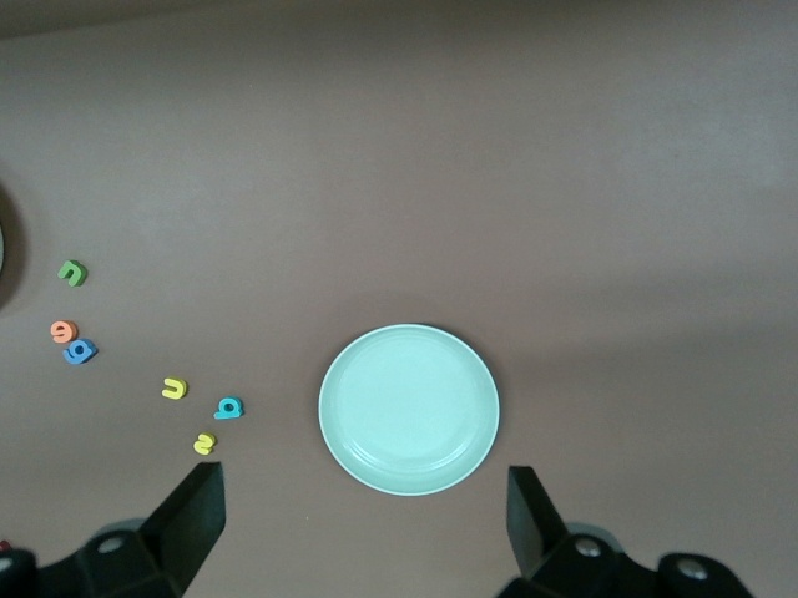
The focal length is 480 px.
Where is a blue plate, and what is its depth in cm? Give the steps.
Pixel: (408, 401)
Opposite edges: (319, 409), (498, 409)
Span in pixels = 498 − 319 = 179 px
Real span ≈ 19.6 cm
Depth = focal length × real span ÷ span in pixels = 480 × 19.6 ÷ 179 = 52.6 cm
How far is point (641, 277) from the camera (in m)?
0.514
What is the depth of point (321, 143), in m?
0.511
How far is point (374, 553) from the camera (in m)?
0.582
